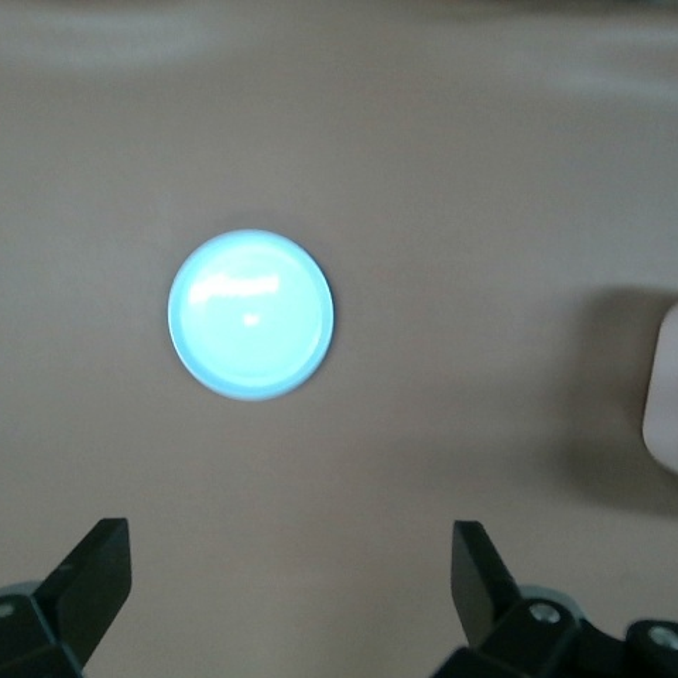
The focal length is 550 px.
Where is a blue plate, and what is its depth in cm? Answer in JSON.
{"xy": [250, 307], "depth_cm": 62.5}
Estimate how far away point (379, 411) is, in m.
0.633
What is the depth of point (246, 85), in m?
0.622
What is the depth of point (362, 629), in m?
0.643
